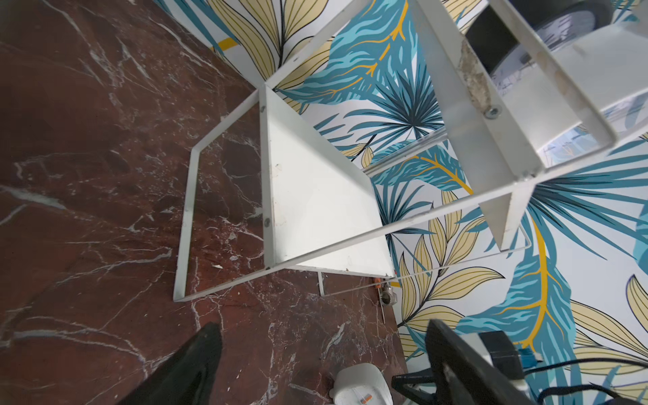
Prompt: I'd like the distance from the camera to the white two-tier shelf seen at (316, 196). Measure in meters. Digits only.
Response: 0.275

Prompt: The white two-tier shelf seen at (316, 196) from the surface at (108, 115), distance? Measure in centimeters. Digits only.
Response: 26.2

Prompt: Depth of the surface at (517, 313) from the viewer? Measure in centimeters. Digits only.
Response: 62.4

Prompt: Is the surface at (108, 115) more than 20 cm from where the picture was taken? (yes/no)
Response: Yes.

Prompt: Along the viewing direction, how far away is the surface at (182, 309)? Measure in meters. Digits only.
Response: 0.262

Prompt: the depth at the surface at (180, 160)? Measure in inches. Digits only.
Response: 12.8

